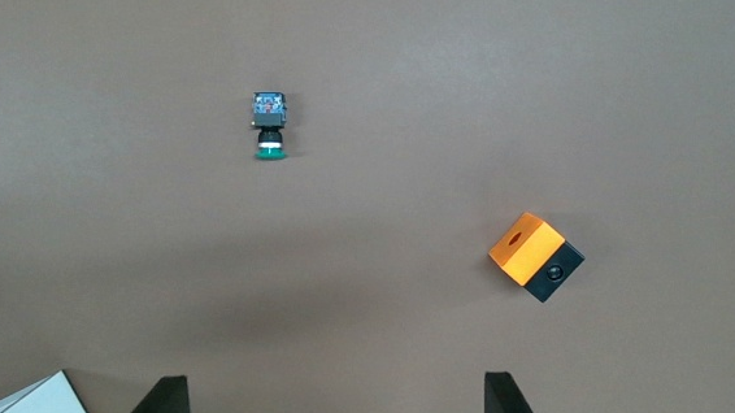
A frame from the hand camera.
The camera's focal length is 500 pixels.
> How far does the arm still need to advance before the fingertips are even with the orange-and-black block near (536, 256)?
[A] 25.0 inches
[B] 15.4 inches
[B] 15.4 inches
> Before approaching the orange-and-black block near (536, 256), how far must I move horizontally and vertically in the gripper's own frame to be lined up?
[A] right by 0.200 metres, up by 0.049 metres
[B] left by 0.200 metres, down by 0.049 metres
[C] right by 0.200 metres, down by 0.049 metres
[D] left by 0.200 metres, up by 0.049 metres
[C] right by 0.200 metres, down by 0.049 metres
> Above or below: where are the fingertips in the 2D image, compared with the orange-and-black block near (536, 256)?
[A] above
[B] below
[B] below
